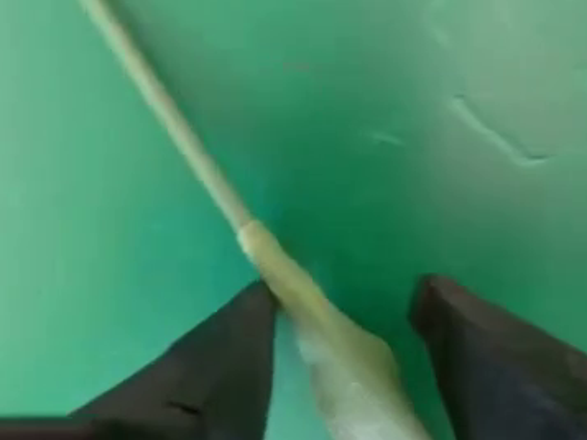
Checking: how far is the spot at x=375, y=140 from my camera right now?
A) 9.9 centimeters
B) 6.9 centimeters
Answer: A
Depth to the spot at x=393, y=130, please.
A) 4.8 centimeters
B) 9.8 centimeters
Answer: B
For this image, determine the depth of the spot at x=12, y=311.
A) 11.2 centimeters
B) 6.5 centimeters
C) 3.8 centimeters
Answer: A
What's the length of the vector from the spot at x=110, y=222 to the spot at x=207, y=187?
A) 2.1 centimeters
B) 1.0 centimeters
C) 0.2 centimeters
D) 0.5 centimeters
Answer: A
Distance between the spot at x=393, y=130 and the spot at x=184, y=61 please
A) 4.1 centimeters
B) 1.8 centimeters
Answer: A
How far is it from the spot at x=375, y=140 over to the spot at x=12, y=311?
A) 8.2 centimeters
B) 5.4 centimeters
Answer: A
